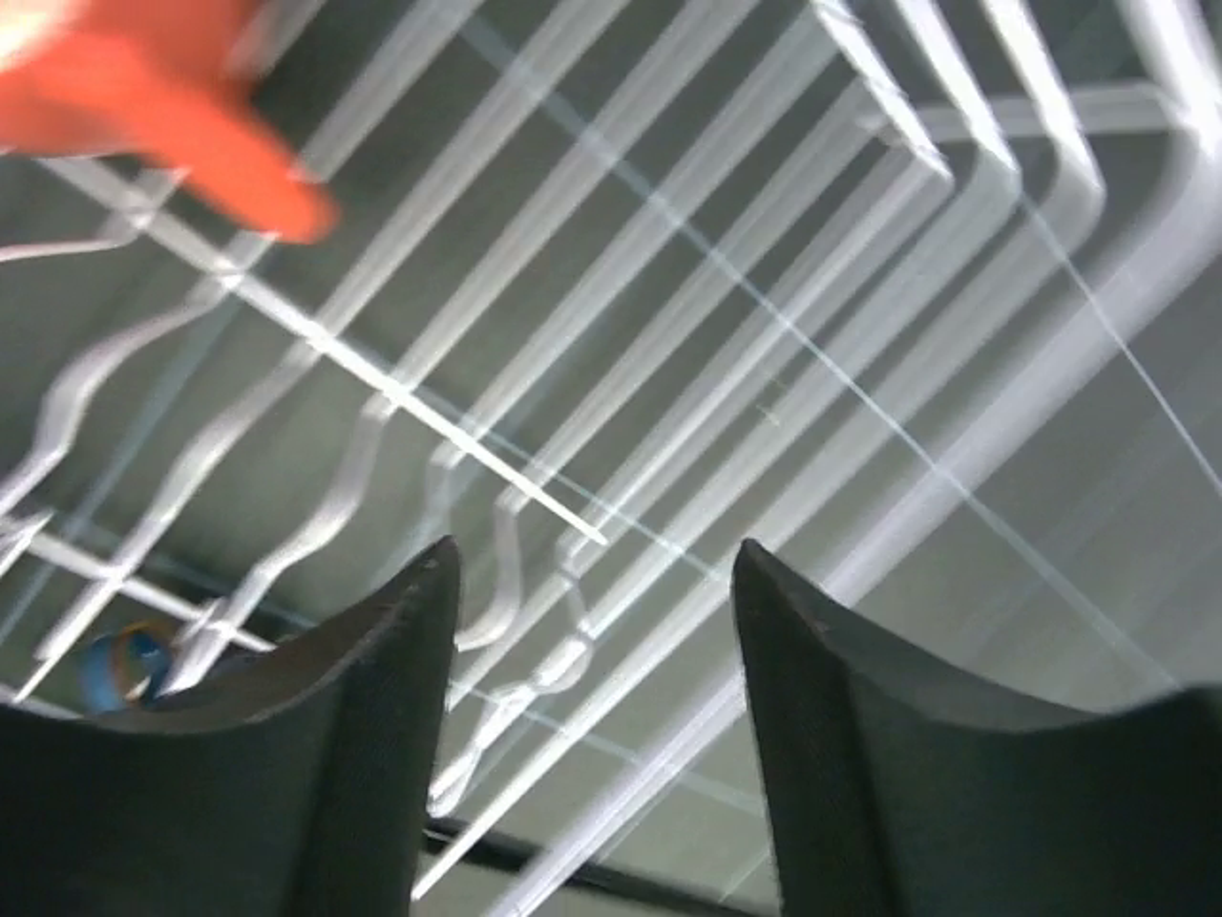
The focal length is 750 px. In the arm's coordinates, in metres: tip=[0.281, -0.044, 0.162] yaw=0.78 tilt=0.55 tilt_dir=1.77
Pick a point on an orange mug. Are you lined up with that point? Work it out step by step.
Orange mug: pixel (100, 75)
Going straight down, the gripper lands at: (470, 354)
Error right in the image ≈ -0.075 m
Error up in the image ≈ 0.085 m
Image right, in the arm's axes = (cos(yaw), sin(yaw)) = (cos(0.78), sin(0.78)) = (0.711, 0.703)
Image up, in the arm's axes = (-sin(yaw), cos(yaw)) = (-0.703, 0.711)
Move = error right × image right + error up × image up = -0.075 × (0.711, 0.703) + 0.085 × (-0.703, 0.711) = (-0.113, 0.008) m
Target = tip + move = (0.281, -0.044) + (-0.113, 0.008) = (0.168, -0.036) m
Distance to move = √((-0.113)² + 0.008²) = 0.113 m
Lined up (within 0.02 m)? 0.113 ≥ 0.02, so no
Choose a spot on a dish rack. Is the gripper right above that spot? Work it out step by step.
Dish rack: pixel (833, 300)
Going straight down, the gripper lands at: (470, 354)
Error right in the image ≈ 0.153 m
Error up in the image ≈ 0.010 m
Image right, in the arm's axes = (cos(yaw), sin(yaw)) = (cos(0.78), sin(0.78)) = (0.711, 0.703)
Image up, in the arm's axes = (-sin(yaw), cos(yaw)) = (-0.703, 0.711)
Move = error right × image right + error up × image up = 0.153 × (0.711, 0.703) + 0.010 × (-0.703, 0.711) = (0.102, 0.115) m
Target = tip + move = (0.281, -0.044) + (0.102, 0.115) = (0.383, 0.071) m
Distance to move = √(0.102² + 0.115²) = 0.154 m
Lined up (within 0.02 m)? 0.154 ≥ 0.02, so no
